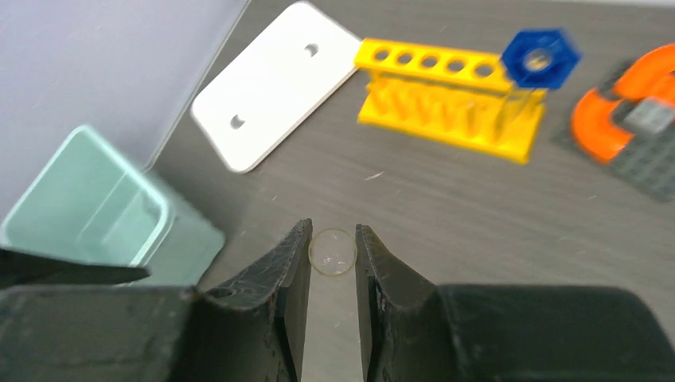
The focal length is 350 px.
Let me know the depth of pixel column 345, row 162. Roughly is fine.
51 cm

Let me know the depth of pixel column 509, row 255. Roughly is fine.
39 cm

Let me know the depth of pixel column 591, row 25. Roughly is fine.
44 cm

Let me know the depth of pixel column 61, row 62. Roughly is fine.
56 cm

Let me know the depth of pixel column 468, row 328. Roughly is fine.
3 cm

Let me know the depth of pixel column 111, row 103. Roughly is fine.
64 cm

